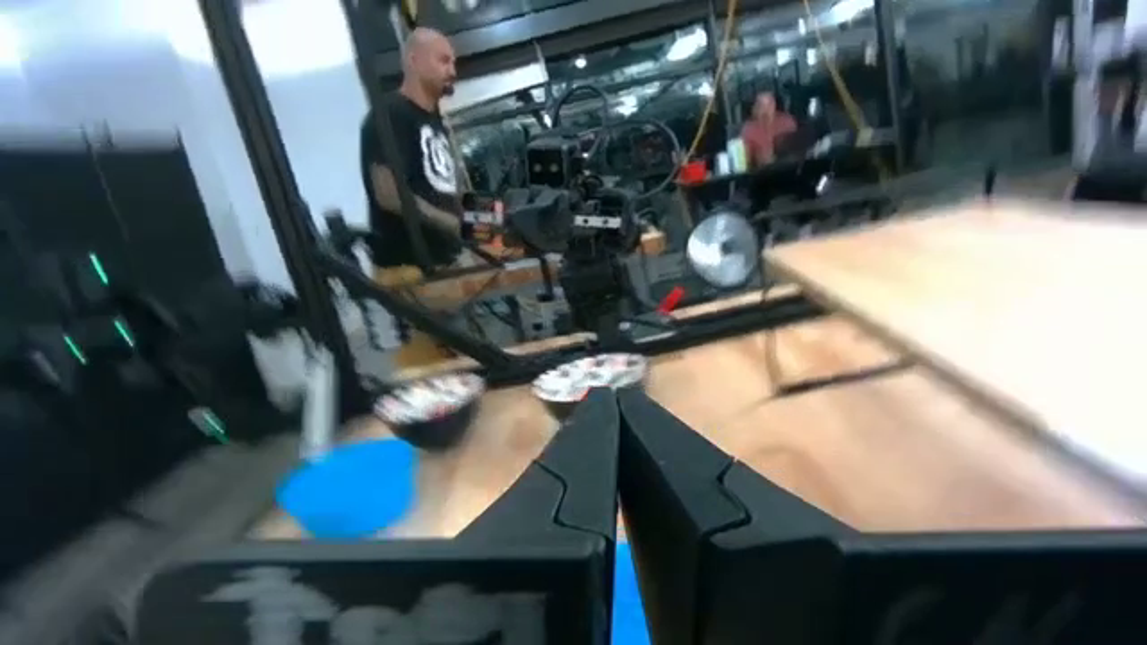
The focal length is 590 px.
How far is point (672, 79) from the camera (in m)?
3.67
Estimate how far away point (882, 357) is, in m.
0.60
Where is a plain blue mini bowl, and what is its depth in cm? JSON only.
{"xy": [371, 473], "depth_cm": 55.4}
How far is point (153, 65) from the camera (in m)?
2.44
